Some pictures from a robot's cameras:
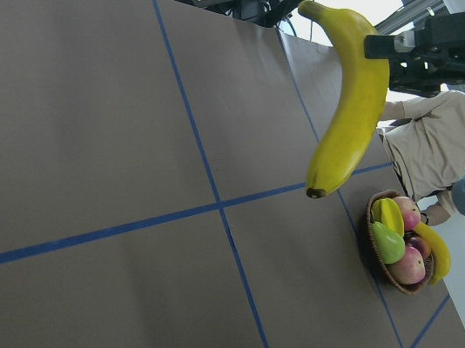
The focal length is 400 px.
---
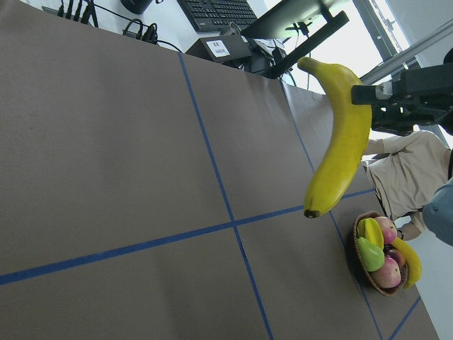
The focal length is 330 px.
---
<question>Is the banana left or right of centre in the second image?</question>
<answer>right</answer>
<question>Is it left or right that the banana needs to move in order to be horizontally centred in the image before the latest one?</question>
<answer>left</answer>
